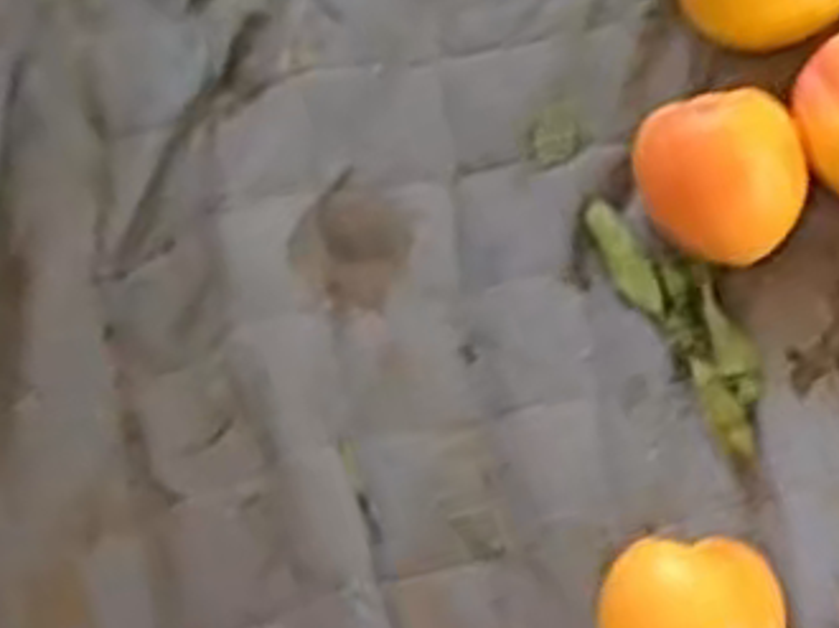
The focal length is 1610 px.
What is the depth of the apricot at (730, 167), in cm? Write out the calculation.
Endpoints: (730, 88), (730, 268)
Actual size ≈ 6.7 cm
Size in the image = 268 − 88 = 180 px
Depth = focal length × actual size / size in the image = 1610 × 6.7 / 180 = 59.9 cm
